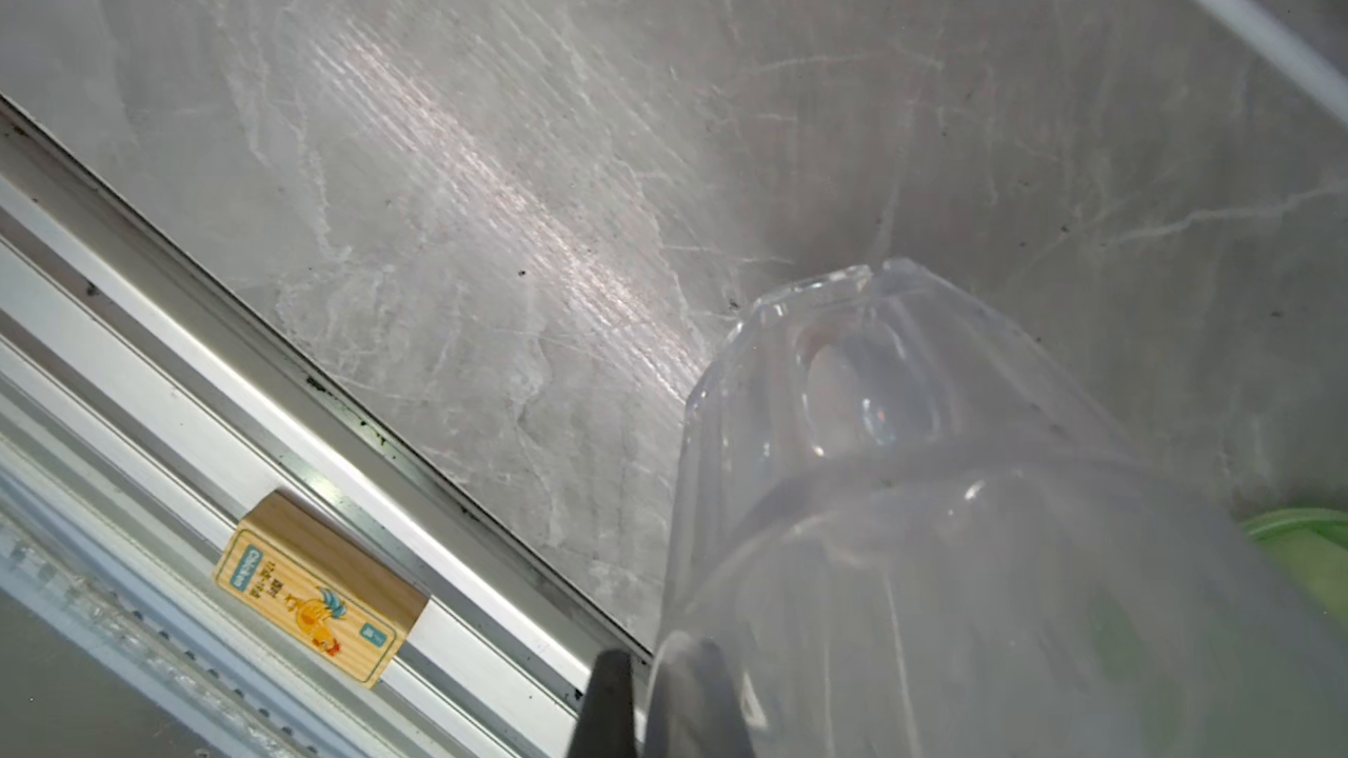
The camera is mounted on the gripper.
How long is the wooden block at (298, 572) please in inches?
2.3in

